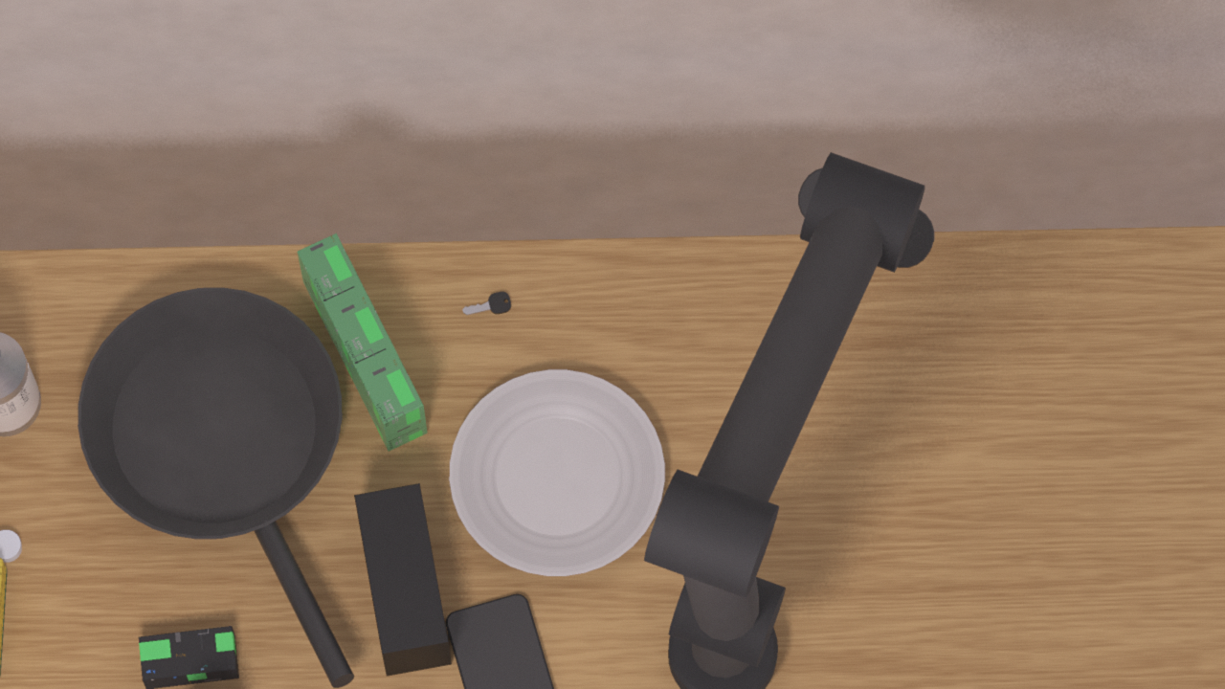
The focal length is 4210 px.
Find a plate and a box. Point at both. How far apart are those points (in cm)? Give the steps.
Plate: pixel (557, 473), depth ≈ 384.1 cm
Box: pixel (403, 580), depth ≈ 372.6 cm
Gap in the image plane ≈ 16.3 cm
Depth gap = 384.1 − 372.6 = 11.5 cm
Straight-line distance = √(gap in the image plane² + depth gap²) = √(16.3² + 11.5²) = 19.9 cm
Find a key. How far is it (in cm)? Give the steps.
Pixel: (492, 304)
Opposite edges: (463, 311), (509, 300)
Size in the image = √((509 − 463)² + (311 − 300)²) = 47 px
Real size ≈ 4.4 cm
Distance from the camera = focal length × real size ÷ size in the image = 4210 × 4.4 ÷ 47 = 394.1 cm
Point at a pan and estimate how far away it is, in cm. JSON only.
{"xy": [217, 428], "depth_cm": 385.4}
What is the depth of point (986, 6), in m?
3.886
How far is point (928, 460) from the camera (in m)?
3.850
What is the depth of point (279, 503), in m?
3.817
